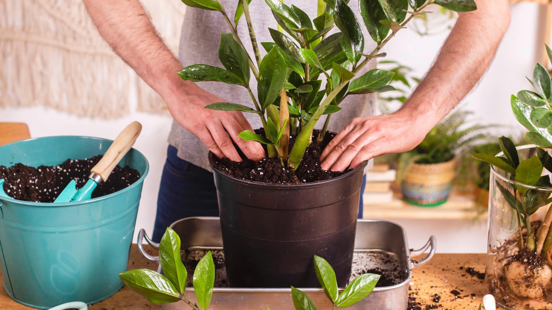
The width of the woven basket planter located at (x=428, y=183) is 18.8 cm.
Lengthwise, the rim of black pot located at (x=285, y=185) comes in at around 21.0 cm.
Of the blue jeans located at (x=190, y=193) and the rim of black pot located at (x=285, y=185), the one nearer the lens is the rim of black pot.
Comparing the woven basket planter located at (x=428, y=183) with the black plastic pot located at (x=287, y=229), the object at greater depth is the woven basket planter.
